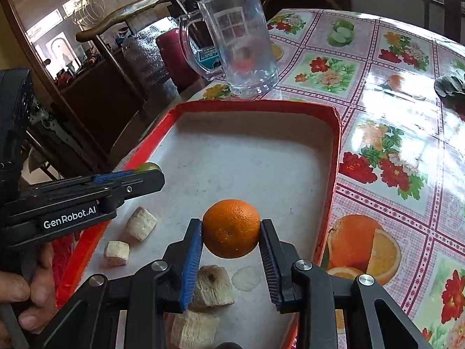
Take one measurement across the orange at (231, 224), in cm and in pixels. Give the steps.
Actual span ≈ 3.4 cm
Opposite edges: (230, 258), (232, 199)
Apparent span = sqrt((232 - 230)^2 + (258 - 199)^2) = 59 px
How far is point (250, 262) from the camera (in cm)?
15.0
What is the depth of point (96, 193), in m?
0.10
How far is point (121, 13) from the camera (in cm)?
49.5
